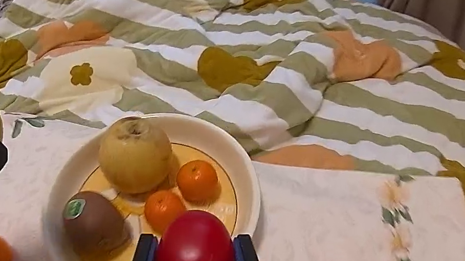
Input: In a per-half count of items, which half's total, right or left, does the apple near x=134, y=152 not add to?
[A] right [B] left
Output: A
Input: If the smooth red egg-shaped tomato near x=196, y=254 tows the brown kiwi behind it, which way is the pair heading in the image, left or right?
[A] left [B] right
Output: B
Input: Suppose wrapping paper unrolled sideways across the frame reached the smooth red egg-shaped tomato near x=196, y=254 first and the brown kiwi second. Which edge, right or left, did it start at?
[A] right [B] left
Output: A
Input: If the photo were flipped vertically, which side would the apple be on, left or right?
[A] left [B] right
Output: A
Input: Suppose a drawer is sized exactly for the smooth red egg-shaped tomato near x=196, y=254. Could the apple go in it?
[A] yes [B] no
Output: B
Input: Would the smooth red egg-shaped tomato near x=196, y=254 need a longer hook than the apple to pull it in to the camera?
[A] yes [B] no
Output: B
